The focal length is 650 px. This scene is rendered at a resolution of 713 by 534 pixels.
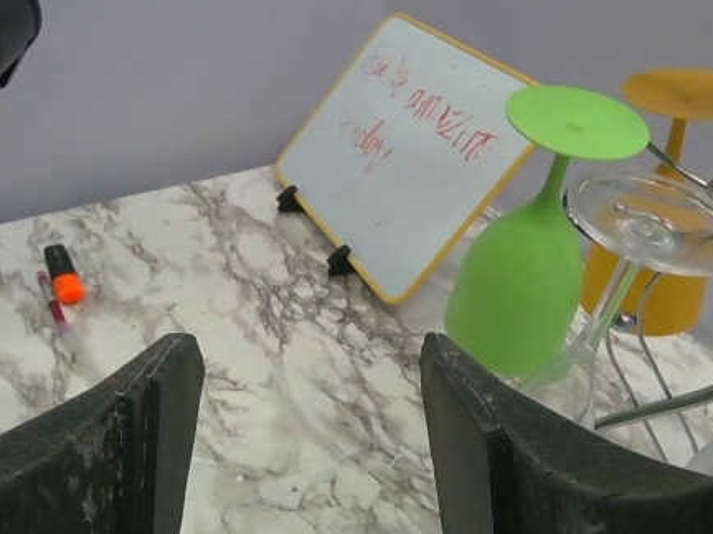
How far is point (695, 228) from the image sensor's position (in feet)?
0.880

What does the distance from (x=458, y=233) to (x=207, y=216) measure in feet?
1.155

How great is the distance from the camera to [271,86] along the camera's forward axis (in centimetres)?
97.8

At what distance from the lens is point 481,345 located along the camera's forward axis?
42.1 cm

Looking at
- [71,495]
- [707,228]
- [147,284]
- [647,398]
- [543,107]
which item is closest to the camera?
[71,495]

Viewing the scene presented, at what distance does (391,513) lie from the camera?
522 mm

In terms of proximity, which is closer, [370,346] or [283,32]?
[370,346]

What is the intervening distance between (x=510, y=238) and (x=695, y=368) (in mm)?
449

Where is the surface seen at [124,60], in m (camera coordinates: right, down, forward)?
(-0.300, -0.268, 0.821)

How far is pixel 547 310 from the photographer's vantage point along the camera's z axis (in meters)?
0.395

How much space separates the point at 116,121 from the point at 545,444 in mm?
878

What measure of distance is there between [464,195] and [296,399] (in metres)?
0.276

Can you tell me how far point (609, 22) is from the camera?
73.4 centimetres

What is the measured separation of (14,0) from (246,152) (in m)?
0.638

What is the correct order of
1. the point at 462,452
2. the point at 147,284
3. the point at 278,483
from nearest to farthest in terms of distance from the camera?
the point at 462,452, the point at 278,483, the point at 147,284

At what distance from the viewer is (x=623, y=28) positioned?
72.4 centimetres

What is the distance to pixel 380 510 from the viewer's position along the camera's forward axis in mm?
523

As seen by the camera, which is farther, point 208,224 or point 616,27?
point 208,224

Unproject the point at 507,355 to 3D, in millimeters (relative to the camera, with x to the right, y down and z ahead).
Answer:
(96, 56, 416)

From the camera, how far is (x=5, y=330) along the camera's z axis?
25.15 inches

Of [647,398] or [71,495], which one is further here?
[647,398]

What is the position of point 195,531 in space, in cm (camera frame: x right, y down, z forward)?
(-12.3, 20.2, 48.9)

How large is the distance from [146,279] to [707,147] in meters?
0.628
